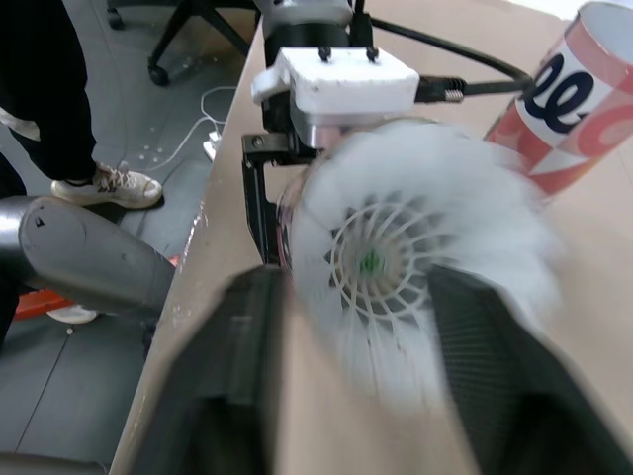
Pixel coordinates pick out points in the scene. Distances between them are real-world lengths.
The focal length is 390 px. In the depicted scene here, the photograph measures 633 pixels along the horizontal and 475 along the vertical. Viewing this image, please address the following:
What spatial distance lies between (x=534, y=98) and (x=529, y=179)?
0.163 feet

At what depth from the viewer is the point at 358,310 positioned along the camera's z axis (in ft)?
0.376

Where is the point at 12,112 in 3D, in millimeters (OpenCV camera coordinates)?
(-583, -246, 723)

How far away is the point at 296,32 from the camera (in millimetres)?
196

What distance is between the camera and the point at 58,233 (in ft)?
1.154

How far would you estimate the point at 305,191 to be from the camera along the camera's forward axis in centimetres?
9.3

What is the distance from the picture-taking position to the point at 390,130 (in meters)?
0.096

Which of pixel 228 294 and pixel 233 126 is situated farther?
pixel 233 126

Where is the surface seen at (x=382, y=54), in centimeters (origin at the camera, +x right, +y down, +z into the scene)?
(2.7, -7.7, 15.9)

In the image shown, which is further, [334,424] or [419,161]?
[334,424]

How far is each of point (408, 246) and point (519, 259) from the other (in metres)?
0.032

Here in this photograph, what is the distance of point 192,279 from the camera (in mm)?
240

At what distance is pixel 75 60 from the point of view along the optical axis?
2.414ft

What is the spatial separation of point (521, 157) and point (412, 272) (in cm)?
16.4

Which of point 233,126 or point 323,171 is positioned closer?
point 323,171

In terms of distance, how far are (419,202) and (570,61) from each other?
157 millimetres

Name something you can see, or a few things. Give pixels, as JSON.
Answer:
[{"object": "white shuttlecock", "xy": [396, 268]}]

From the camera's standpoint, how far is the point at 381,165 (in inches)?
4.03
